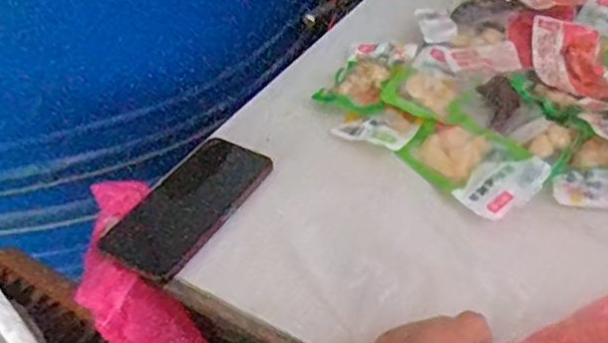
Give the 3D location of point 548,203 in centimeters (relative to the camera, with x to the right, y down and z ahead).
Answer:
(21.6, 2.9, 52.3)

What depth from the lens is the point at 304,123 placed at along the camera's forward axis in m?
0.64

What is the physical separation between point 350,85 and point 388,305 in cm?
27.8

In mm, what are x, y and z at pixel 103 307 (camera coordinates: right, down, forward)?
(-157, 108, 492)

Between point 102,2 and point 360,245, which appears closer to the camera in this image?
point 360,245

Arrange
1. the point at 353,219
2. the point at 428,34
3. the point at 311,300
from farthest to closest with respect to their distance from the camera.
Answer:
the point at 428,34 → the point at 353,219 → the point at 311,300

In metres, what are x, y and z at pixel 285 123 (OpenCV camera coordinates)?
(-0.018, -0.050, 0.643)

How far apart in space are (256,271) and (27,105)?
0.48 meters

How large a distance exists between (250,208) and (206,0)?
0.45 meters

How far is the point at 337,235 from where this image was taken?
525 mm

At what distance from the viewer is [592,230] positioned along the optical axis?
503 mm

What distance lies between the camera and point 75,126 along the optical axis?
2.923 ft

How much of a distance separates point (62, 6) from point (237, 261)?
46.6cm

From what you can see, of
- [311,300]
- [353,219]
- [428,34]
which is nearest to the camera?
[311,300]

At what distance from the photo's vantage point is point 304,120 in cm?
64.3

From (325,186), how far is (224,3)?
0.46m

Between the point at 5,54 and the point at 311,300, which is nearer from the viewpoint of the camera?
the point at 311,300

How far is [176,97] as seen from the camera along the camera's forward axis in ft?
3.15

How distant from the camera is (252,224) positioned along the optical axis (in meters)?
0.54

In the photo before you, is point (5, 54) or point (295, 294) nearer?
point (295, 294)

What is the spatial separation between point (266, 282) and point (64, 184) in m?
0.57

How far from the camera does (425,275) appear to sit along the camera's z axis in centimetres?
48.6

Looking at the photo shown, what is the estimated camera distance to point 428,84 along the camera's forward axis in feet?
2.09
